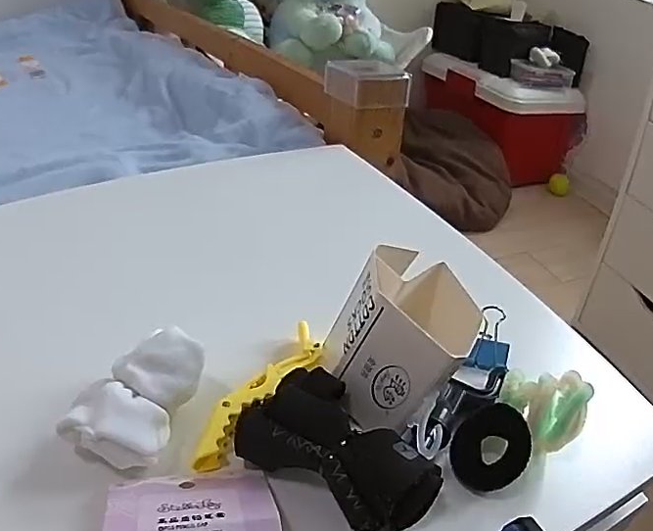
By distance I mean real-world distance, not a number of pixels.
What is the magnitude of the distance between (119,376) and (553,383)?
0.625ft

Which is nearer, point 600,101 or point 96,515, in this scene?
point 96,515

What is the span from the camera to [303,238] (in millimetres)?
401

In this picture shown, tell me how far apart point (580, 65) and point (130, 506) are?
5.807ft

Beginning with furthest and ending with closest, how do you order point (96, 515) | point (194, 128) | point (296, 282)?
point (194, 128) > point (296, 282) > point (96, 515)

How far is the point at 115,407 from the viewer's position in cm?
22.1

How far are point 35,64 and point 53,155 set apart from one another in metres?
0.556

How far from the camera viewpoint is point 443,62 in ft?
5.598

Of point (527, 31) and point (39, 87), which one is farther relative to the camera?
point (527, 31)

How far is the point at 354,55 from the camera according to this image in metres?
1.235

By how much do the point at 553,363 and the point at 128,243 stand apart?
27.2 cm

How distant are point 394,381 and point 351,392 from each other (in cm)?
2.4

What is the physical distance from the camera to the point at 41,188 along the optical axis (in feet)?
1.733

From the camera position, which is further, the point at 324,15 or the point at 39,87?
the point at 324,15

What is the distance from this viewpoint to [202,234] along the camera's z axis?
1.289 feet

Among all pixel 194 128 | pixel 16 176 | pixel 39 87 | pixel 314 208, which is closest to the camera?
pixel 314 208

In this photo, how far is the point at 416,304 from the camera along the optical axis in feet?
0.840

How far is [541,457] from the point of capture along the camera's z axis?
0.861ft

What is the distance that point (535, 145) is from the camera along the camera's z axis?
1.637 metres

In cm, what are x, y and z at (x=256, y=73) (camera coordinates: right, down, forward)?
(-8.8, -25.8, 77.5)

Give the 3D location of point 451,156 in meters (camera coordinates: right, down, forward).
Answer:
(0.330, -0.290, 1.540)

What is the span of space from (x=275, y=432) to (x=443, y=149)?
142.8 cm

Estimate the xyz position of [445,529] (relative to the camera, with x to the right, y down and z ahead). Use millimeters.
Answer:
(51, 105, 225)
